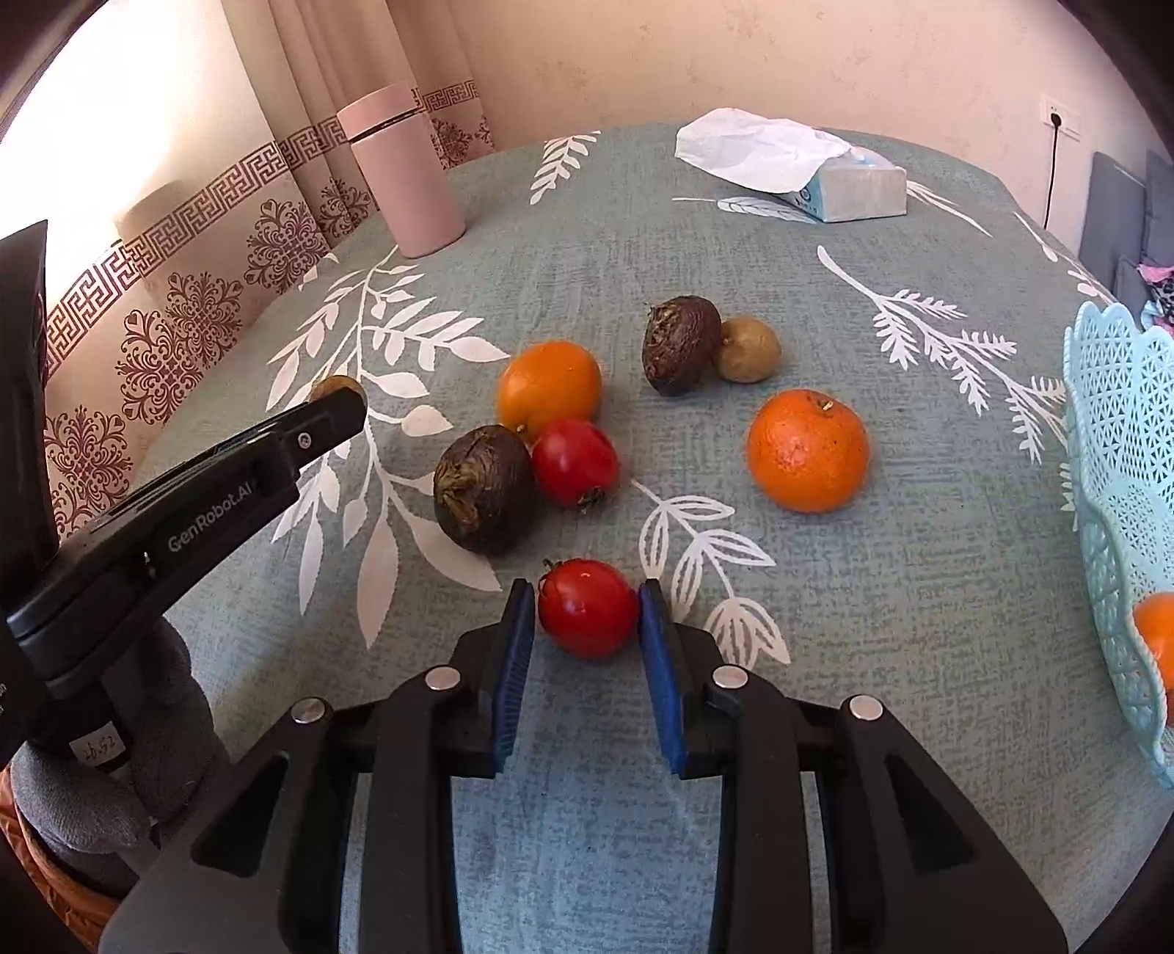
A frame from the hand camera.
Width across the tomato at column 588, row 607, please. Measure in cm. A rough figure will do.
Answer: ~3 centimeters
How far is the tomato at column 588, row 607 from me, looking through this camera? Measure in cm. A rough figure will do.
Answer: ~11 centimeters
